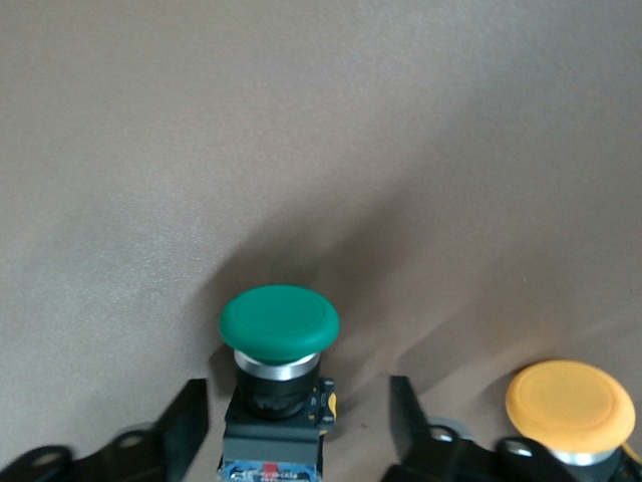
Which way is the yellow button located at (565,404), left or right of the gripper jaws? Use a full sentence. The yellow button located at (565,404) is positioned to the gripper's right.
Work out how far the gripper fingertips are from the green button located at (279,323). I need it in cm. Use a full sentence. The Euclidean distance from the gripper fingertips to the green button located at (279,323) is 5.9 cm.
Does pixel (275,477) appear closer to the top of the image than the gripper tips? No.
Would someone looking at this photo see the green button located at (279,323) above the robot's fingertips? Yes.
